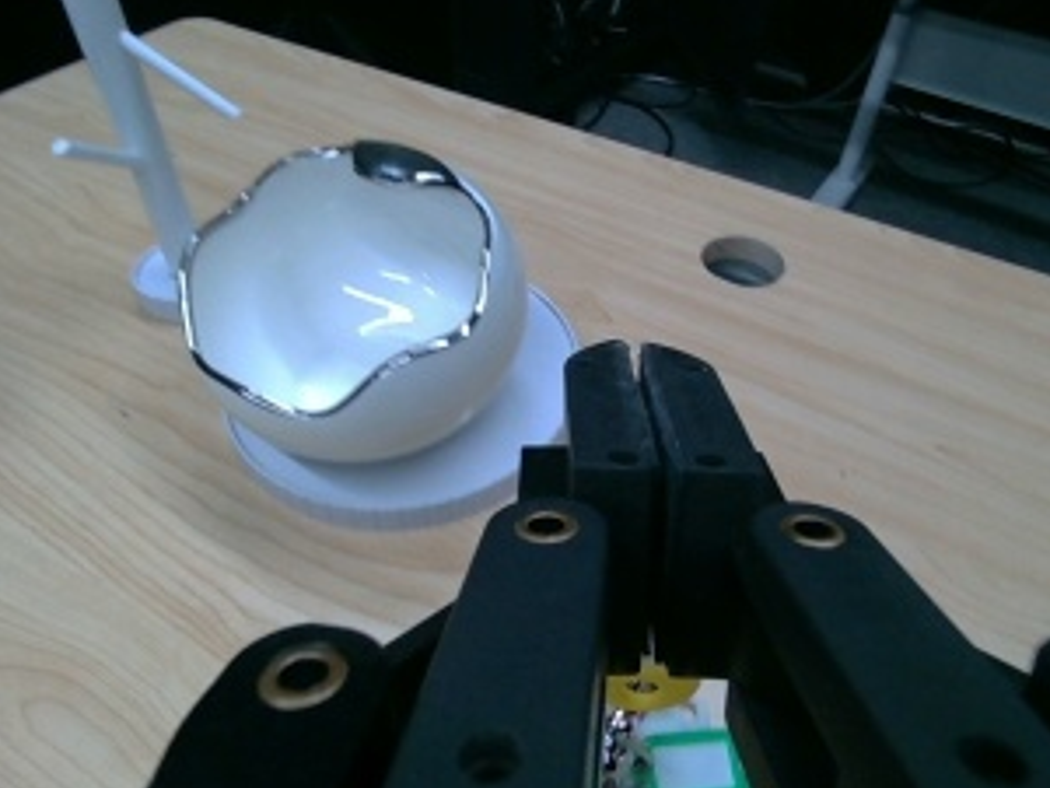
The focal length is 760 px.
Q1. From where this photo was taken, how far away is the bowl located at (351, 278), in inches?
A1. 14.0 in.

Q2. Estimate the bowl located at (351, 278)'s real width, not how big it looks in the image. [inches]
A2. I'd say 4.9 in.

